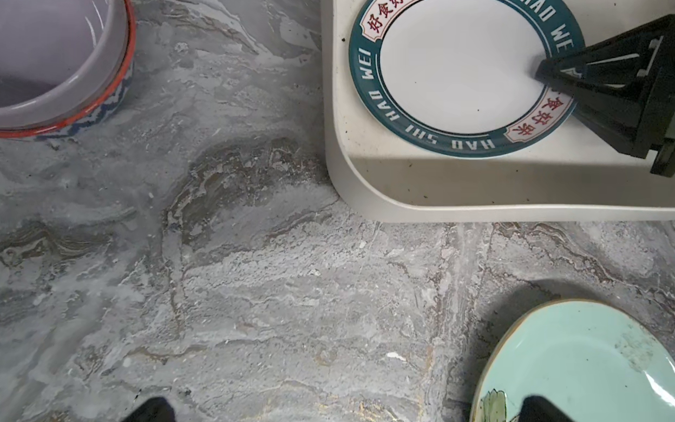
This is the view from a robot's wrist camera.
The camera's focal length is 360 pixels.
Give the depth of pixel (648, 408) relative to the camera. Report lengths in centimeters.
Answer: About 28.3 cm from the camera.
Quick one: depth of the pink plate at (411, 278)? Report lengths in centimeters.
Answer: I don't see any pink plate in this image.
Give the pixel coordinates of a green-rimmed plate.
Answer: (456, 51)
